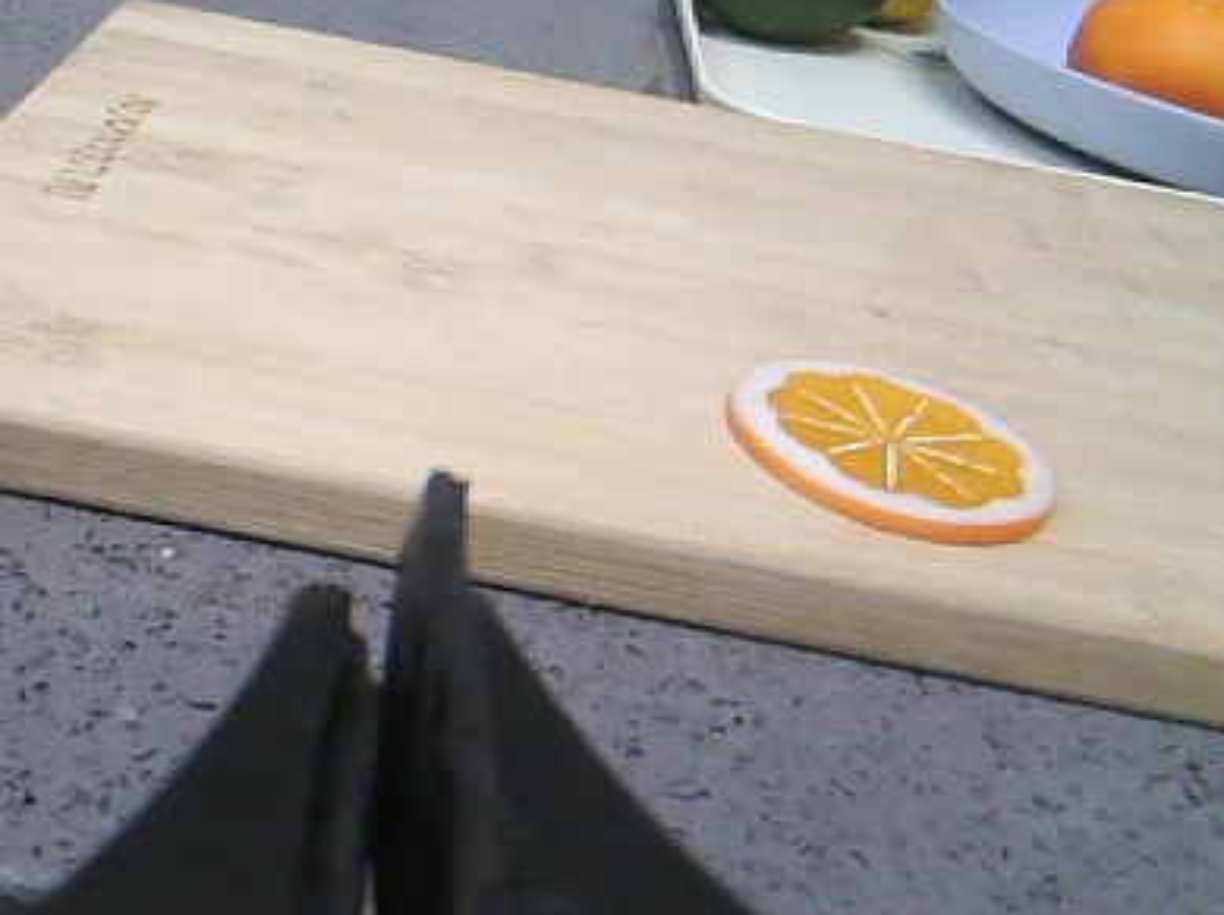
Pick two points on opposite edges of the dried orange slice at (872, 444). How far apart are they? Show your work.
True size ≈ 5.7 cm
Edges: (731, 390), (1048, 512)
Size in pixels = √((1048 - 731)² + (512 - 390)²) = 340 px
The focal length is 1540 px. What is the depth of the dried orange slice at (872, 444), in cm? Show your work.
Depth = focal length × true size / size in pixels = 1540 × 5.7 / 340 = 25.8 cm
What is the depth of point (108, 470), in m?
0.25
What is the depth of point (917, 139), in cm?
51.8
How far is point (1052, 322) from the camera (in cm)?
35.3
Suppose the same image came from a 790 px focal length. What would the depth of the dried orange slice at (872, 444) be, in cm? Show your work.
Depth = focal length × true size / size in pixels = 790 × 5.7 / 340 = 13.2 cm
